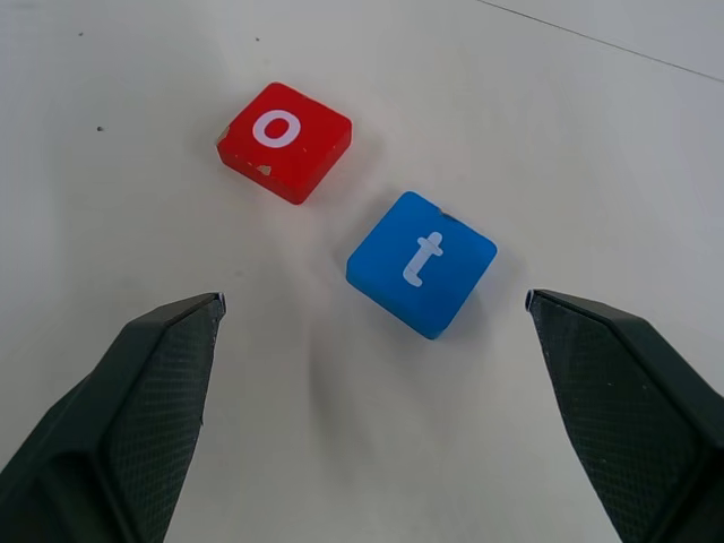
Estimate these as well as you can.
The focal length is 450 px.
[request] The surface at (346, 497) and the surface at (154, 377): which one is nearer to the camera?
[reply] The surface at (154, 377).
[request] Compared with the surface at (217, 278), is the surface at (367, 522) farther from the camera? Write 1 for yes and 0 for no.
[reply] 0
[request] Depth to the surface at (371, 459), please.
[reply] 12 centimetres.
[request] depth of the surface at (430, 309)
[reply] 12 centimetres.
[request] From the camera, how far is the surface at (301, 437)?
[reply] 12 centimetres.
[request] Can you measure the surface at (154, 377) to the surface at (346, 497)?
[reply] 7 centimetres.
